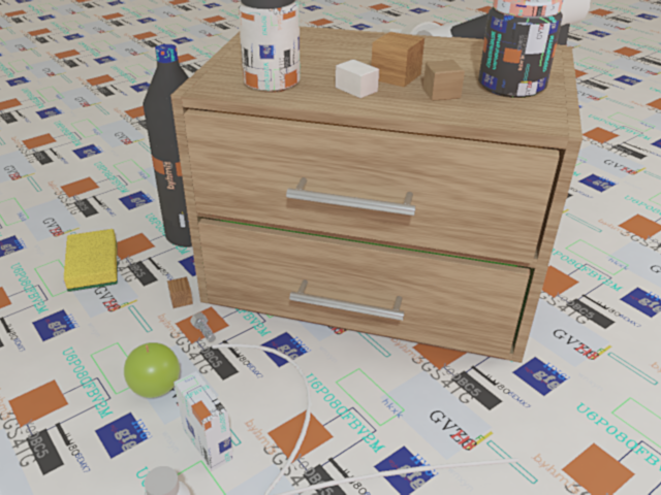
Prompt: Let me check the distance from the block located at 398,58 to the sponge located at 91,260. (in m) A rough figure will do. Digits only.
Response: 0.54

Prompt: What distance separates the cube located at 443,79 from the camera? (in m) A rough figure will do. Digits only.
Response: 0.72

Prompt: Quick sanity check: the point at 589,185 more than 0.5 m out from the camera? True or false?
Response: True.

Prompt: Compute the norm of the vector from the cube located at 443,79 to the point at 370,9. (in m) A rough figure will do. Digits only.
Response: 1.42

